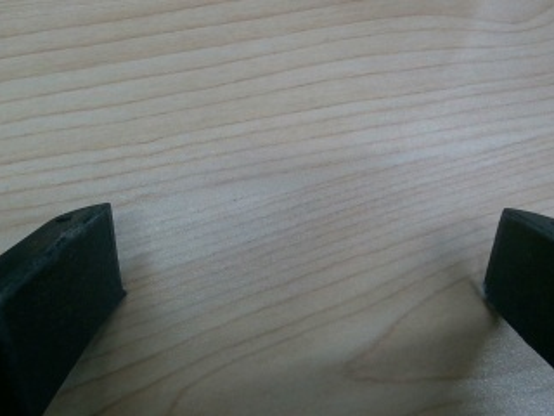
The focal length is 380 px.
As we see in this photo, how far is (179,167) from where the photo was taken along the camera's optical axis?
114mm

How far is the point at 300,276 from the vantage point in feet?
0.331

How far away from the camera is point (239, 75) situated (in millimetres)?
130

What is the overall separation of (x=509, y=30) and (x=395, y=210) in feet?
0.302

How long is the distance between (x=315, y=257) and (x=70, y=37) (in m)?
0.119

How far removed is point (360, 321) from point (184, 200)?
0.059m

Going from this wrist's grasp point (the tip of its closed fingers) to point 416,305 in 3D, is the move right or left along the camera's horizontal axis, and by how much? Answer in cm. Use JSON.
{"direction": "right", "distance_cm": 3.0}

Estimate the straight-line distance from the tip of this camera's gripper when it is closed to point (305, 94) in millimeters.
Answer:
48

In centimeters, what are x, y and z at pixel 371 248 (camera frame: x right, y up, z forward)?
(2.6, -1.1, 10.5)

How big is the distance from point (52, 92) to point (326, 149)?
0.093m

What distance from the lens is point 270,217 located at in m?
0.108

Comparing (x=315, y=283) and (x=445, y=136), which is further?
(x=445, y=136)

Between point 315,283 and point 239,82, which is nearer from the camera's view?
point 315,283

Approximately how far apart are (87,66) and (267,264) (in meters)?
0.095

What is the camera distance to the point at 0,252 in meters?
0.099

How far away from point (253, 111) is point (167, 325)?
0.071 metres

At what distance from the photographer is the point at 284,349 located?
0.093 m

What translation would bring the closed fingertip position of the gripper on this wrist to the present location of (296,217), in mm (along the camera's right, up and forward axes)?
(-1, 5, -6)

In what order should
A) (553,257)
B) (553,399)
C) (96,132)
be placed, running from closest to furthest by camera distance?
(553,257), (553,399), (96,132)

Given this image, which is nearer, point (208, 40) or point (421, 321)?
point (421, 321)

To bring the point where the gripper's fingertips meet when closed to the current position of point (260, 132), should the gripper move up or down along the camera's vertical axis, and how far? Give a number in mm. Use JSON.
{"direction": "up", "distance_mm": 32}

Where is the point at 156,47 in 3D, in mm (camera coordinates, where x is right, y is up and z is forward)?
(-43, 58, 134)

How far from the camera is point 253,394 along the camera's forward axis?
3.48 inches

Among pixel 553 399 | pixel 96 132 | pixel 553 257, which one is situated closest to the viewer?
pixel 553 257

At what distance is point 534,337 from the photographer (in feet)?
0.234

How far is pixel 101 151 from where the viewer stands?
115mm

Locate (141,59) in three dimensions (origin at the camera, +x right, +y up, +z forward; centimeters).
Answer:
(-4.8, 5.2, 13.1)
